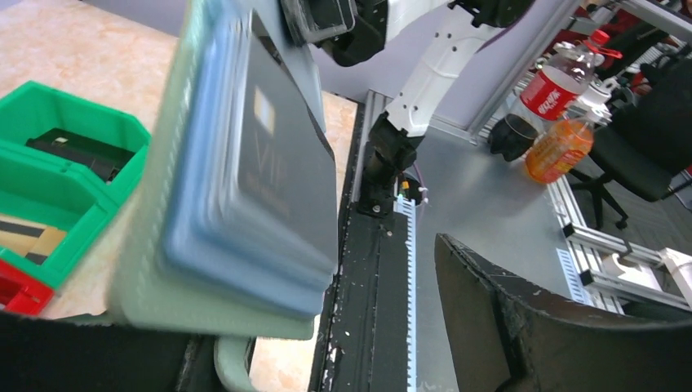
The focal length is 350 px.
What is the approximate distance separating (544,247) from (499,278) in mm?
765

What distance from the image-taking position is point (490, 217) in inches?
29.72

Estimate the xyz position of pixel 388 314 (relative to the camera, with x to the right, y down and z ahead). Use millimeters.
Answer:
(55, 176, 527)

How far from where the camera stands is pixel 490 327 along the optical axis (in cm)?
8.7

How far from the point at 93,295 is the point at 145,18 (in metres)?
0.663

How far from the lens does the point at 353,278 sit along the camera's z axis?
54.6cm

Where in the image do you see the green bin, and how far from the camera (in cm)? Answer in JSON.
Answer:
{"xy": [49, 156], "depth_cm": 41.7}

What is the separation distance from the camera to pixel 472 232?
2.315 ft

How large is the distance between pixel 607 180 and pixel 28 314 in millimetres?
2929

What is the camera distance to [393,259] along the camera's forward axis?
594mm

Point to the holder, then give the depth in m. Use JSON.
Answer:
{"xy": [204, 245], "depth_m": 0.059}

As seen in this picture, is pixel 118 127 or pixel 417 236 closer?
pixel 118 127

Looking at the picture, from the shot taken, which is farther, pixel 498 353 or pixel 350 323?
pixel 350 323

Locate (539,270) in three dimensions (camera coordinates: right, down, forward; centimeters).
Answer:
(37.7, 14.9, 70.1)

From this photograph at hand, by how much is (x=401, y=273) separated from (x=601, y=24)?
2.763 feet

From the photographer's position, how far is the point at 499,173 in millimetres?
873

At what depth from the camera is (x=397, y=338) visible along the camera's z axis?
0.505 m

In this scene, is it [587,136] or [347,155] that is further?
[587,136]

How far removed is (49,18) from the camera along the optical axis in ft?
2.240
